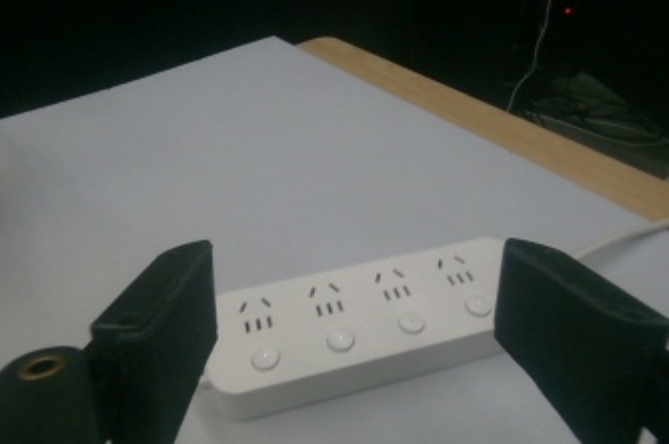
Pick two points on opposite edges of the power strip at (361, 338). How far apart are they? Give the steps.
Real size ≈ 6.9 cm
Endpoints: (347, 269), (371, 384)
Size in the image = √((371 - 347)² + (384 - 269)²) = 117 px
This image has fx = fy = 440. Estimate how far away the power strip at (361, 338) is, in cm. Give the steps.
Distance = focal length × real size / size in the image = 440 × 6.9 / 117 = 25.9 cm
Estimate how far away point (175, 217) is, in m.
0.358
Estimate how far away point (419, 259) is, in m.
0.279
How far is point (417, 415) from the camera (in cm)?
24.0
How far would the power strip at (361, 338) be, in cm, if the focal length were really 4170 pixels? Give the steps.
Distance = focal length × real size / size in the image = 4170 × 6.9 / 117 = 245.9 cm
